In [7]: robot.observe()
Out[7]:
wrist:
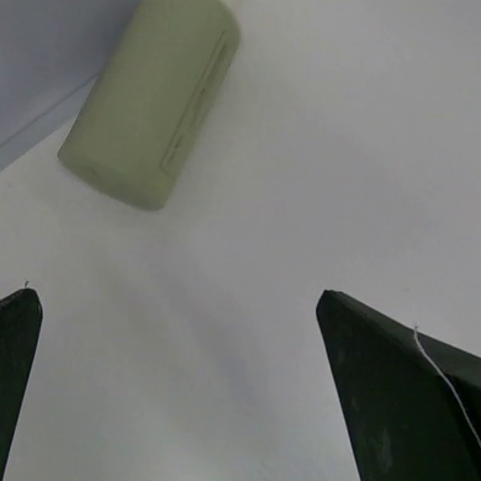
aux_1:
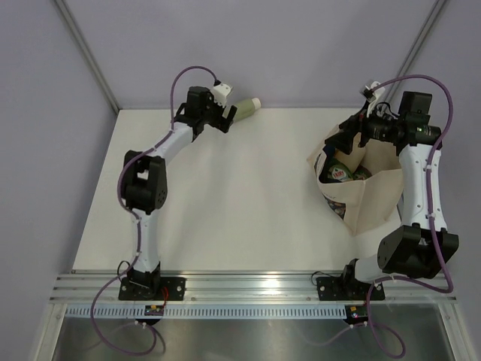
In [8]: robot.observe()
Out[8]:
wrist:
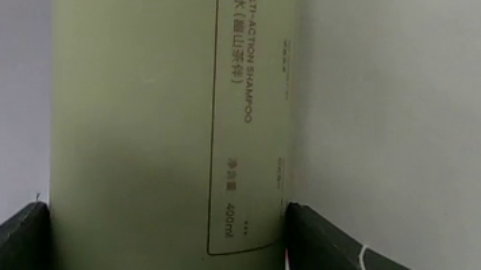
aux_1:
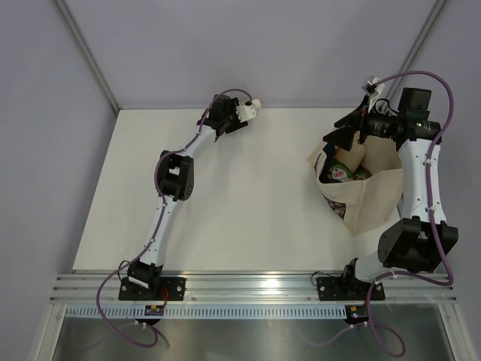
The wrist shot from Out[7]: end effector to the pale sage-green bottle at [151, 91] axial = 15 centimetres
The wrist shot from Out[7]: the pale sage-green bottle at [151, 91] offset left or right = left 2 centimetres
